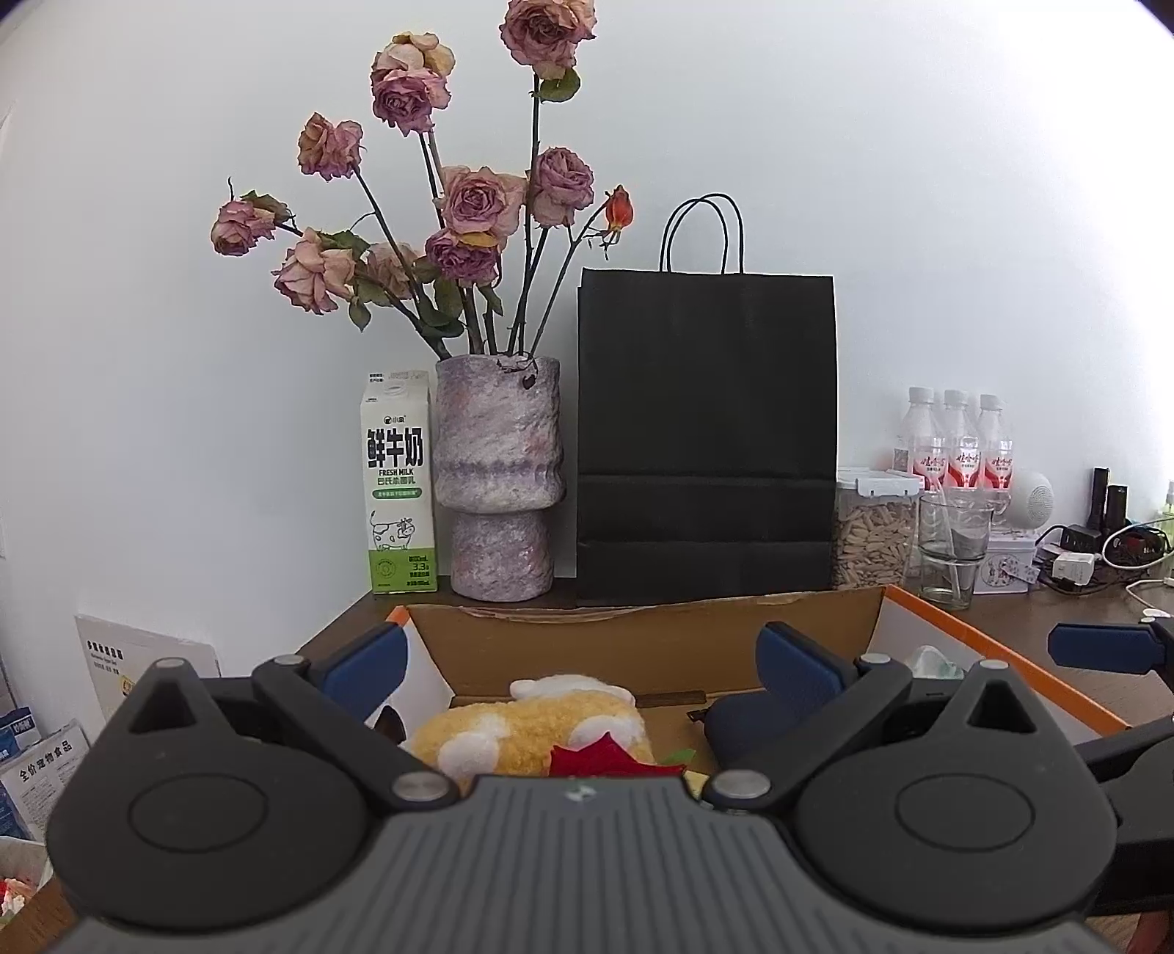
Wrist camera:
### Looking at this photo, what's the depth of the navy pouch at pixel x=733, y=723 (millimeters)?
261 mm

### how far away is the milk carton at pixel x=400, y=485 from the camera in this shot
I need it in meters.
0.540 m

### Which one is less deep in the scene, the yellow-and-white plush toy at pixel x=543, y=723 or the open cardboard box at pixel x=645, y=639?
the yellow-and-white plush toy

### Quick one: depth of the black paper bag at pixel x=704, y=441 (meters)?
0.506 m

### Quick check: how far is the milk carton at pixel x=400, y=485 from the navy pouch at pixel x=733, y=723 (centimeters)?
40.5 cm

